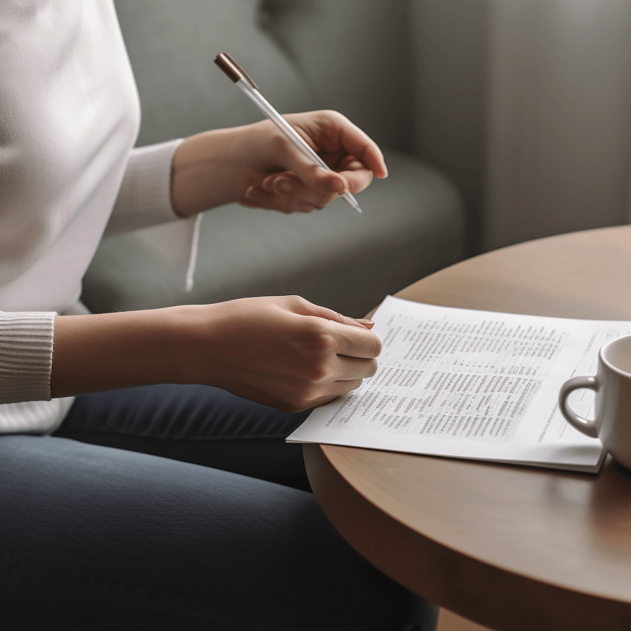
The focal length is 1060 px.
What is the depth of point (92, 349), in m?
0.604
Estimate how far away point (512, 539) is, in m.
0.507
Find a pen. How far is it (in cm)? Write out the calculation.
Location: (272, 114)
Endpoints: (218, 55), (361, 211)
Span in the image = sqrt((361 - 218)^2 + (211 - 55)^2) = 212 px
True span: about 14.0 cm
Depth = focal length * true span / span in the image = 1060 * 14.0 / 212 = 70.0 cm
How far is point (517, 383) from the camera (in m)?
0.596
